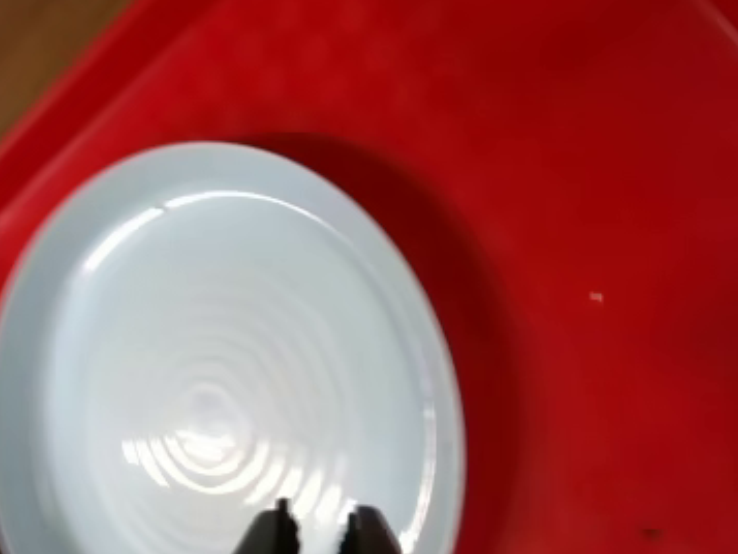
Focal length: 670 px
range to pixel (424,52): 21.2 centimetres.
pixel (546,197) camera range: 19.5 centimetres.
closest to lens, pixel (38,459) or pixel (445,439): Pixel (445,439).
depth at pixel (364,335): 21.0 centimetres.
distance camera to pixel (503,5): 20.4 centimetres.
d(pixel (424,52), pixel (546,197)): 6.0 centimetres.
